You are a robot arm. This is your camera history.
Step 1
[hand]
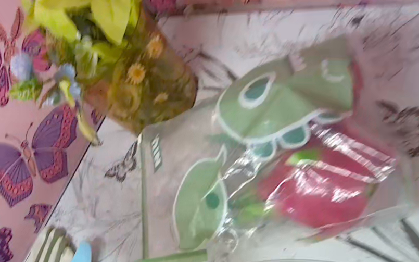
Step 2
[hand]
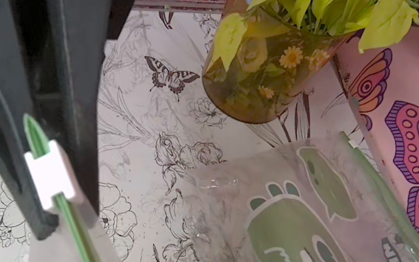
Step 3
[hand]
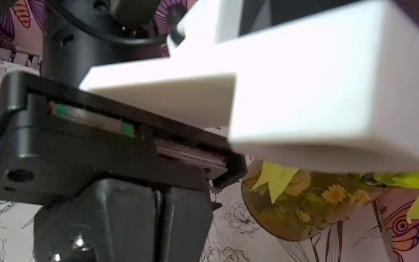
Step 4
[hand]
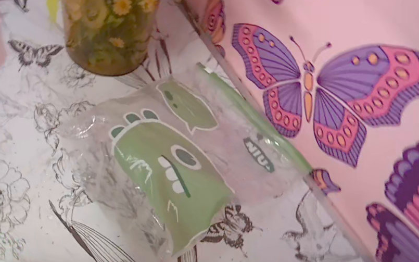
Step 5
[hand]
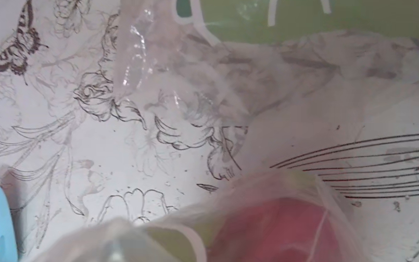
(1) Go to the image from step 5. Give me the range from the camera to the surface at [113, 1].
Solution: It's roughly 34.7 cm from the lens.
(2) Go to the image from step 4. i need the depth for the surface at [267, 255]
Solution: 49.7 cm.
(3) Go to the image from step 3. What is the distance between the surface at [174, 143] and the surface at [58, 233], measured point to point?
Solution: Looks like 5.4 cm.
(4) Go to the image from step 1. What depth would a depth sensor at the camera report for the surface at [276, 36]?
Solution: Roughly 58.9 cm.
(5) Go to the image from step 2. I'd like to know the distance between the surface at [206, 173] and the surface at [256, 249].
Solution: Just about 10.4 cm.
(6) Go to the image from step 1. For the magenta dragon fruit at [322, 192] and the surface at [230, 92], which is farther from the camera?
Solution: That would be the surface at [230, 92].
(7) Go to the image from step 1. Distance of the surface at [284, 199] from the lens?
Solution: I'd say 35.7 cm.
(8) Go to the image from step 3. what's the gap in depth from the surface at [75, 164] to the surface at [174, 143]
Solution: 3.8 cm more distance.
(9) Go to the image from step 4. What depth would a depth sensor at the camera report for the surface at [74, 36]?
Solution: Close to 55.7 cm.
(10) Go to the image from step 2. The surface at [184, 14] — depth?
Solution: Depth: 66.5 cm.
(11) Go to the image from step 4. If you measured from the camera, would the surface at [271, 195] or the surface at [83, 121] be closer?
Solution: The surface at [83, 121], I think.
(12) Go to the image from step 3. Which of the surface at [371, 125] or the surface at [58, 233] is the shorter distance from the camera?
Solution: The surface at [371, 125] is closer.
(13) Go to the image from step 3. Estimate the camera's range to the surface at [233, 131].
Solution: The surface at [233, 131] sits about 7.0 cm away.
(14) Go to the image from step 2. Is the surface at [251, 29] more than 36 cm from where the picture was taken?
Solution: yes
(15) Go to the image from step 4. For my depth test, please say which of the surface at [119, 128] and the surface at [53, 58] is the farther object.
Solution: It would be the surface at [53, 58].
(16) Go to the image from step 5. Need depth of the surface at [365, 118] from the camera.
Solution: The camera is 25.7 cm from the surface at [365, 118].
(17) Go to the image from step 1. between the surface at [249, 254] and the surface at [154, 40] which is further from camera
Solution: It's the surface at [154, 40].
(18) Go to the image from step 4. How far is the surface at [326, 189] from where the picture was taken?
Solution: Maybe 61.6 cm.
